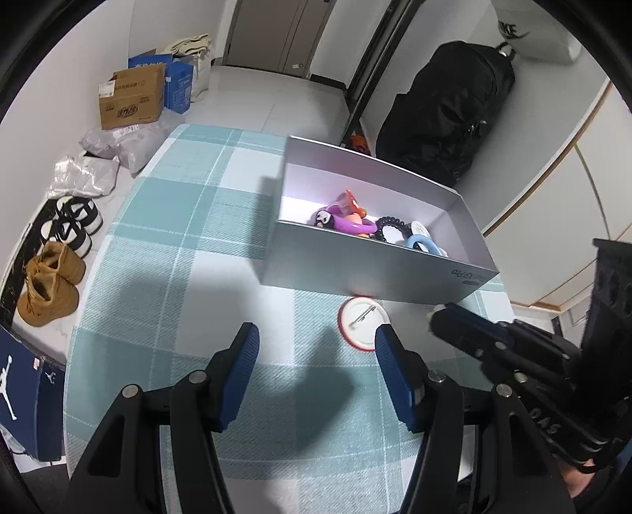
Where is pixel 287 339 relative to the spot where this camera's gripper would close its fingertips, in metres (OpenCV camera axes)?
(-0.017, 0.009, 0.019)

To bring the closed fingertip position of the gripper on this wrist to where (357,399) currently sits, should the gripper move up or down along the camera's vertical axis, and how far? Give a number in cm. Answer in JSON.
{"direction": "down", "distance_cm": 4.9}

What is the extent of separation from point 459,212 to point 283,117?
52.11 inches

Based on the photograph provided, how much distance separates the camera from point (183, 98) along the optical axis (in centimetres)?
87.9

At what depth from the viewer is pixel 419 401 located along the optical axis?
0.066 m

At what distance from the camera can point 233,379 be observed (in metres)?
0.078

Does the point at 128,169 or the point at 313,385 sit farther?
the point at 128,169

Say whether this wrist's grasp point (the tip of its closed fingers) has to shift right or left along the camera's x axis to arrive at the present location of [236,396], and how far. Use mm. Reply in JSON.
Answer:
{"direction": "left", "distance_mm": 29}

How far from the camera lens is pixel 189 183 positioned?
0.628 feet

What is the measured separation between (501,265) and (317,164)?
25.50 inches

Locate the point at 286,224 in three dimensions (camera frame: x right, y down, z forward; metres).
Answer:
(-0.014, -0.022, 0.117)

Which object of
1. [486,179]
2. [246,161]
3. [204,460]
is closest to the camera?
[204,460]

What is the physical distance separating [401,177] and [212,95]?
5.235ft

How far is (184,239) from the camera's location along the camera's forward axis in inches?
6.37

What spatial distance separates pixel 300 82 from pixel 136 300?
91.92 inches

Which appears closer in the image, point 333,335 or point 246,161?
point 333,335

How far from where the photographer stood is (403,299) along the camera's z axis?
0.616 ft

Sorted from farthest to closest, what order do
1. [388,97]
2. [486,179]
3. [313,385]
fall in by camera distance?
[388,97] > [486,179] > [313,385]

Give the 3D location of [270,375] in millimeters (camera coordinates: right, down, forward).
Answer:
(-27, 63, 134)

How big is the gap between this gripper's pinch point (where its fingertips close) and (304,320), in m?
0.031

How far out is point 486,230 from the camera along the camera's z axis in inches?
17.19

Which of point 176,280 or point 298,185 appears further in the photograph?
point 298,185

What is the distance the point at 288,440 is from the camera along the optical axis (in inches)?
4.50

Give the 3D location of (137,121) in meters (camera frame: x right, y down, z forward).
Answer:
(-0.703, -0.582, 0.632)

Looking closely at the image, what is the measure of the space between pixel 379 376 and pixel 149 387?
14.8 centimetres

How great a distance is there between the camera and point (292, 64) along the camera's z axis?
1690mm

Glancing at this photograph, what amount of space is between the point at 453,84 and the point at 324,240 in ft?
1.642
